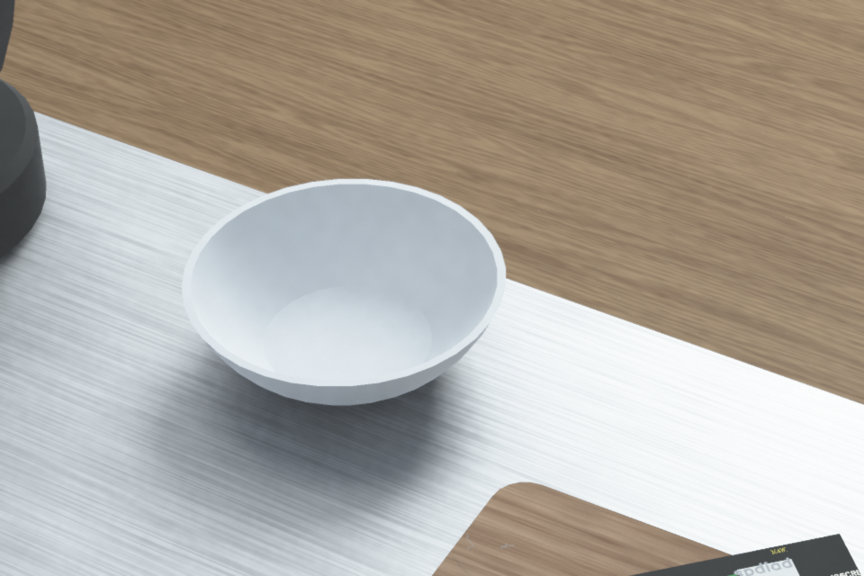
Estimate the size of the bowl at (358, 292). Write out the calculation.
Actual size: about 11.2 cm
Edges: (182, 292), (503, 292)
Size in the image = 503 - 182 = 321 px
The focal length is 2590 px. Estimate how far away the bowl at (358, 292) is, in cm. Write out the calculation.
Distance from the camera = focal length * actual size / size in the image = 2590 * 11.2 / 321 = 90.4 cm
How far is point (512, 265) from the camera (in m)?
2.06
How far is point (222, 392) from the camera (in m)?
0.91
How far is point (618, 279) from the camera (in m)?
2.04
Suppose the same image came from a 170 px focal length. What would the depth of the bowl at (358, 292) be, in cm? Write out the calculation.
Distance from the camera = focal length * actual size / size in the image = 170 * 11.2 / 321 = 5.9 cm
